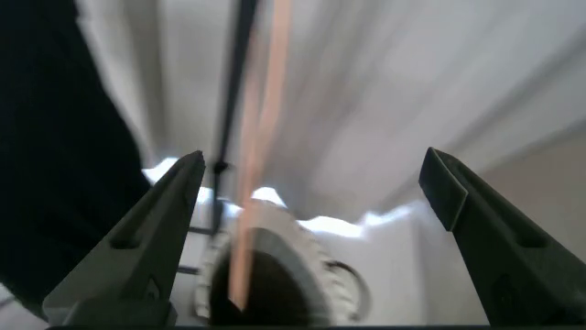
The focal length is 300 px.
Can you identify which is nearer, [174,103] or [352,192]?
[174,103]

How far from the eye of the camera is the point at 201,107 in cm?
72.4

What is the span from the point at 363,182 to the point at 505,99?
418mm

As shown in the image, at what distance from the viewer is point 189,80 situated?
2.161ft

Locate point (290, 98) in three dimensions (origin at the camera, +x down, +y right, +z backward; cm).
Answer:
(-14.4, -0.3, -65.2)

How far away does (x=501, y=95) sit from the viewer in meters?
0.577

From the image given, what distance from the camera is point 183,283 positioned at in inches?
39.79

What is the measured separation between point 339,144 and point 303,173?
0.597 ft

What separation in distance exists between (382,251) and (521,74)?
95.3 cm

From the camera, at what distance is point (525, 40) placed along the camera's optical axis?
1.590 ft

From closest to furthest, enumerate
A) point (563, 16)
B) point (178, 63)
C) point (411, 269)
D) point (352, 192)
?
1. point (563, 16)
2. point (178, 63)
3. point (352, 192)
4. point (411, 269)

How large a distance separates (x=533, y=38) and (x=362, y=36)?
0.275 meters

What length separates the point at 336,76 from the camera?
59.0cm

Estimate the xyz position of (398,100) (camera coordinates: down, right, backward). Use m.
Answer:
(-0.133, 0.222, -0.616)

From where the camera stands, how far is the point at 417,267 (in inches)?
52.23

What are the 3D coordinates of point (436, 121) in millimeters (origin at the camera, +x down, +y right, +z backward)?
(-94, 316, -647)

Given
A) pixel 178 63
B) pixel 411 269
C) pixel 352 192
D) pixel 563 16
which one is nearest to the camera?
pixel 563 16

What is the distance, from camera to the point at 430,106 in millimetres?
618

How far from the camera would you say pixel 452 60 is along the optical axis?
1.729 ft

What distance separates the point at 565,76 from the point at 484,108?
133 mm

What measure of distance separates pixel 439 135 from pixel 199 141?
0.633 m

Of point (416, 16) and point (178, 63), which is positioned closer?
point (416, 16)

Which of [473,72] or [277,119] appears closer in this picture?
[473,72]
